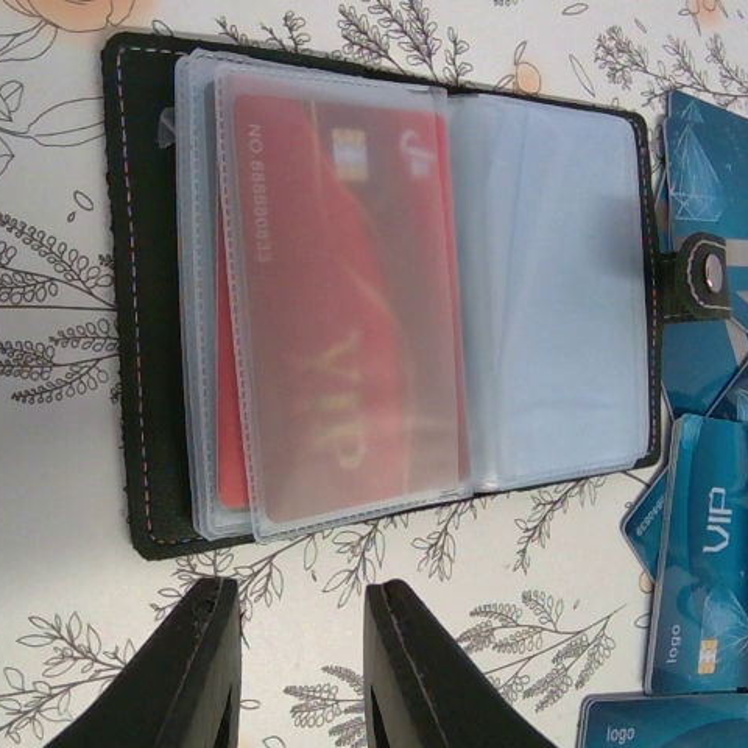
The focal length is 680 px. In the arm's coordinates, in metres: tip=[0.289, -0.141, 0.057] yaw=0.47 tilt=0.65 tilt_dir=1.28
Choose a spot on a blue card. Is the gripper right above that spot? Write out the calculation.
Blue card: at (709, 599)
Going straight down, the gripper lands at: (197, 545)
Offset right in the picture ≈ 0.170 m
Offset up in the picture ≈ -0.037 m
Picture right, in the arm's axes = (cos(yaw), sin(yaw)) = (cos(0.47), sin(0.47)) = (0.892, 0.453)
Picture up, in the arm's axes = (-sin(yaw), cos(yaw)) = (-0.453, 0.892)
Move = offset right · picture right + offset up · picture up = 0.170 · (0.892, 0.453) + (-0.037) · (-0.453, 0.892) = (0.168, 0.044) m
Target = tip + move = (0.289, -0.141) + (0.168, 0.044) = (0.457, -0.097) m
Distance to move = √(0.168² + 0.044²) = 0.174 m
Lined up (within 0.02 m)? 0.174 ≥ 0.02, so no
